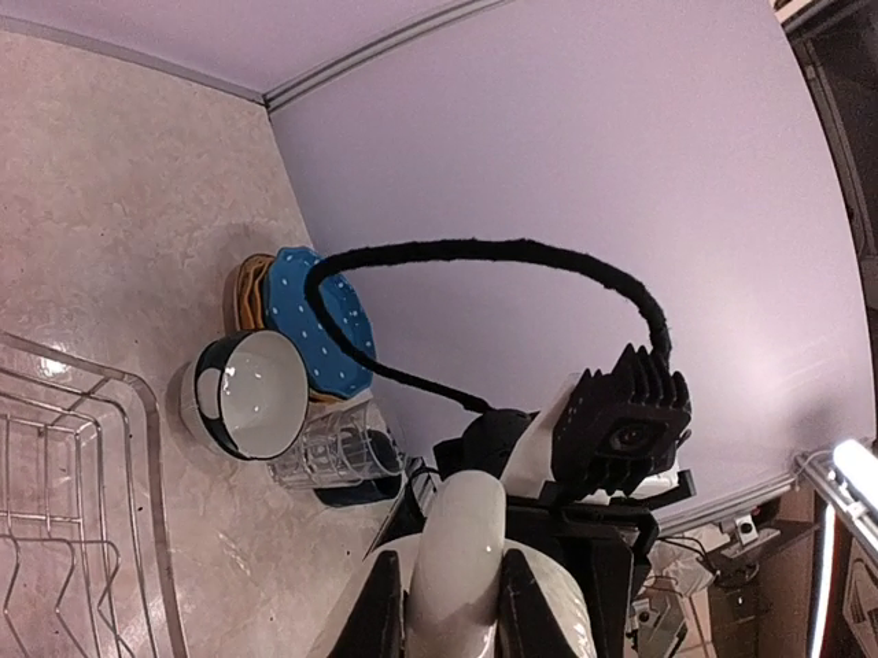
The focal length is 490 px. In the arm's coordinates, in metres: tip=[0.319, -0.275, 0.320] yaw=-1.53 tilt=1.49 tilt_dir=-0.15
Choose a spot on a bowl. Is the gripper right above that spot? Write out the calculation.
Bowl: pixel (244, 384)
Going straight down, the gripper lands at: (446, 569)
Offset right in the picture ≈ 0.101 m, after correcting for the viewing angle (in raw pixels, the point is left of the landing spot)
Offset up in the picture ≈ 0.250 m
Picture right, in the arm's axes = (cos(yaw), sin(yaw)) = (cos(-1.53), sin(-1.53)) = (0.041, -0.999)
Picture up, in the arm's axes = (-sin(yaw), cos(yaw)) = (0.999, 0.041)
Move = offset right · picture right + offset up · picture up = 0.101 · (0.041, -0.999) + 0.250 · (0.999, 0.041) = (0.254, -0.091) m
New position = tip + move = (0.319, -0.275) + (0.254, -0.091) = (0.573, -0.366) m
Length of the move = √(0.254² + (-0.091)²) = 0.270 m
Lined up (within 0.02 m)? 0.270 ≥ 0.02, so no
